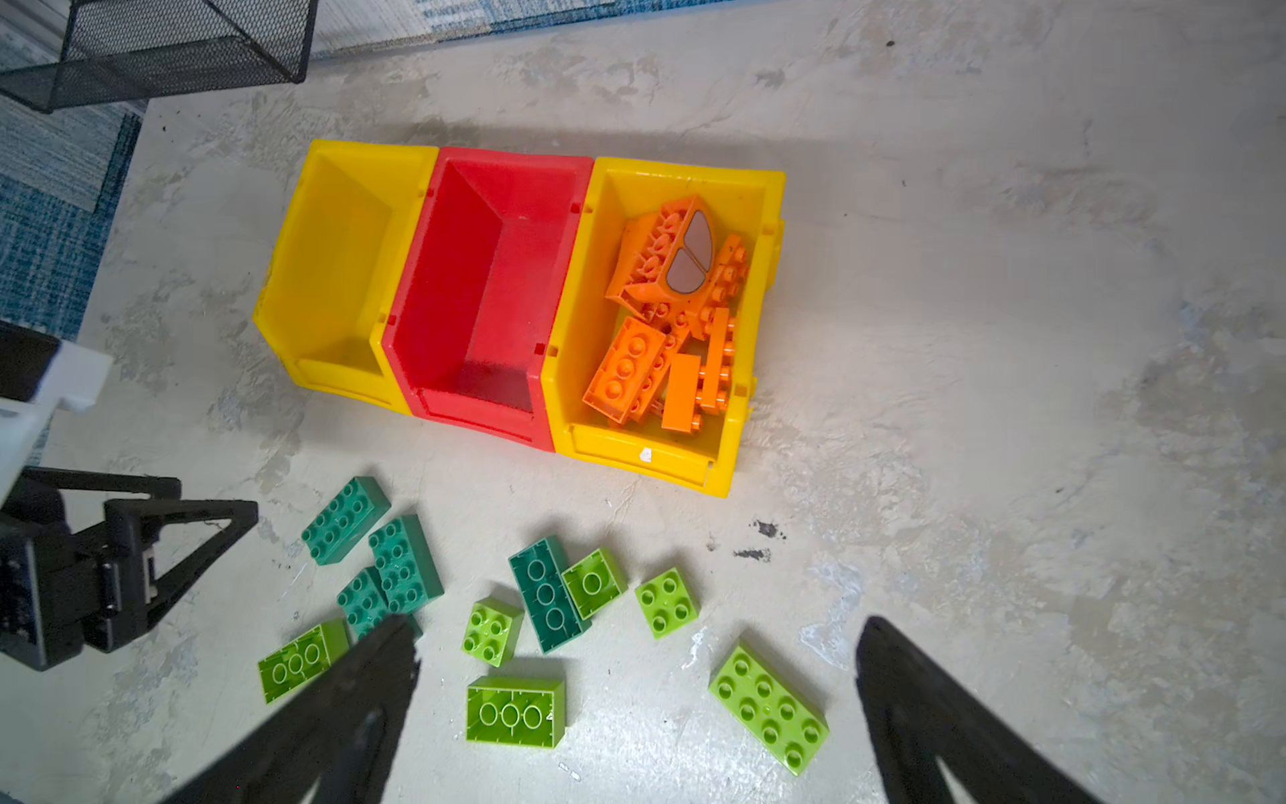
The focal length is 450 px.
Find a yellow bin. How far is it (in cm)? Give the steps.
Position in the image: (631, 188)
Edges: (563, 291), (756, 336)
Size in the image = sqrt((756 - 563)^2 + (336 - 291)^2) = 198 px
Physical size: about 11.8 cm
Distance = focal length * physical size / size in the image = 450 * 11.8 / 198 = 26.8 cm
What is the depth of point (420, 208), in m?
0.319
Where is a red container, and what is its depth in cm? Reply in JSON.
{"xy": [479, 291], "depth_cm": 37.8}
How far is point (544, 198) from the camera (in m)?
0.339
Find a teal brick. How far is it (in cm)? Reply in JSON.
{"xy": [350, 514], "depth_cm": 35.7}
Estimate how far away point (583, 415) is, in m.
0.313
